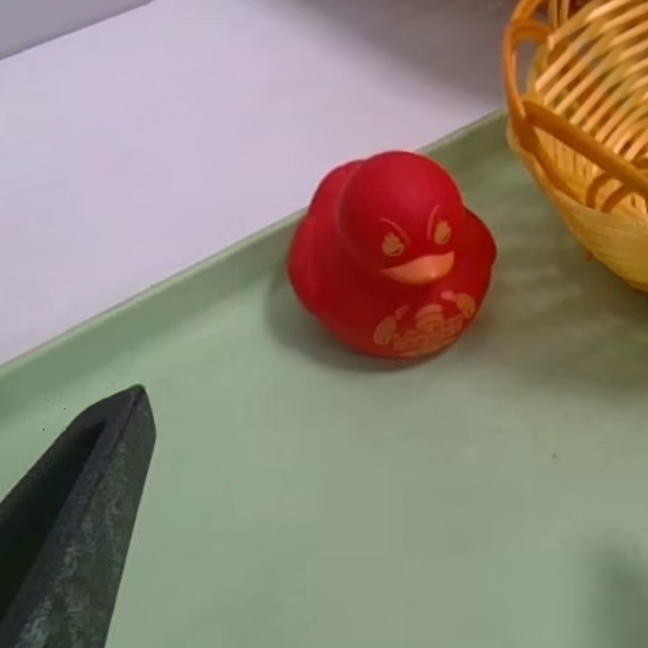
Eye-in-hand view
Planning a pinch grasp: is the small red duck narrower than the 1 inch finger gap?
nope
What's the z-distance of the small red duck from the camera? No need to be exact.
7 inches
